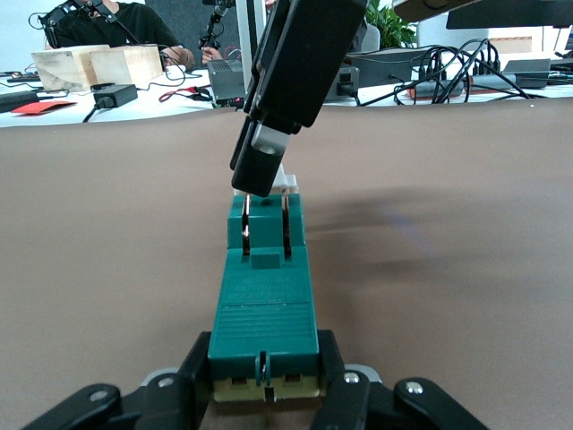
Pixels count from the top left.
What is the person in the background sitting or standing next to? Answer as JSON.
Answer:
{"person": "next to a white table"}
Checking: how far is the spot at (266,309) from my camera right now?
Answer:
The camera is 14.3 centimetres from the spot at (266,309).
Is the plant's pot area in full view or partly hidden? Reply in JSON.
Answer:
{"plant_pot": "partly hidden"}
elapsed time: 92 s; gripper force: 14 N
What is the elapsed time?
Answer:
92 s
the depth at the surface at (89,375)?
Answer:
Roughly 15.5 centimetres from the viewpoint.
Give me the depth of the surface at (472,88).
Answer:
I'd estimate 66.4 centimetres.
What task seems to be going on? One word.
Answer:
Gripping
